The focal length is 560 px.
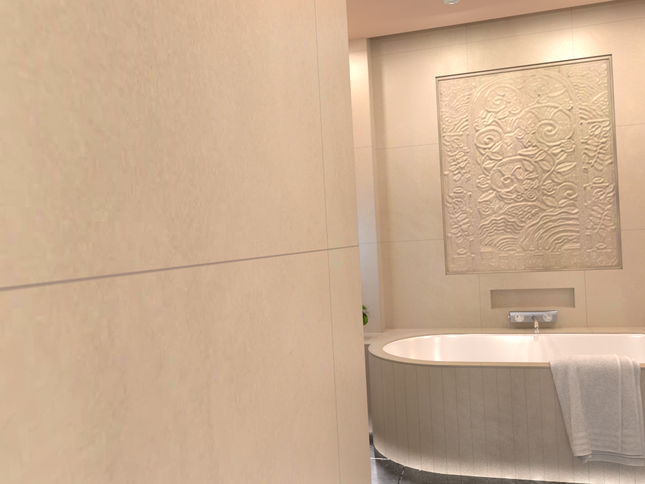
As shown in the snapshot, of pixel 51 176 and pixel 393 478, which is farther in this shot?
pixel 393 478

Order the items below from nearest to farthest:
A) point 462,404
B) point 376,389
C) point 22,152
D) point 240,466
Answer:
point 22,152
point 240,466
point 462,404
point 376,389

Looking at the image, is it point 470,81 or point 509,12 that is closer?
point 509,12

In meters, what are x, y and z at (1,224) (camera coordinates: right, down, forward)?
(-0.14, -0.01, 0.25)

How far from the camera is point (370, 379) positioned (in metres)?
3.14

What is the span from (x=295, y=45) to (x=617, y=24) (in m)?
3.48

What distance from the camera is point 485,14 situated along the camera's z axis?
3.42 m

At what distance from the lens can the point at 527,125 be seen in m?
3.61

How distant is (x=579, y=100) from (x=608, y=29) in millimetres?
447

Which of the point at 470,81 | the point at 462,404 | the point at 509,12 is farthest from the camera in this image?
the point at 470,81

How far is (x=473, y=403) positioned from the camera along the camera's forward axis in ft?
8.79

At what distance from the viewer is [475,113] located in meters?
3.69

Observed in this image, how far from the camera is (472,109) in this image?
12.1 ft

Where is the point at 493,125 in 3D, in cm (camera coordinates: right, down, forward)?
(112, -76, 367)

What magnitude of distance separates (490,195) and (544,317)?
33.6 inches

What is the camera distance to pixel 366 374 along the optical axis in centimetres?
336

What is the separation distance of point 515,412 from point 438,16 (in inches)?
91.4

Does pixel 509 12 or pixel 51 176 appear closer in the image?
pixel 51 176

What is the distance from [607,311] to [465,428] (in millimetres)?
1414

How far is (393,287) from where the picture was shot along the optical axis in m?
3.84

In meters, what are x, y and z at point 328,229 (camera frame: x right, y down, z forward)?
(0.01, -0.02, 0.78)

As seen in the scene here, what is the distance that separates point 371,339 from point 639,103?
2178 mm

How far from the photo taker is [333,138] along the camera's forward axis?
2.74ft
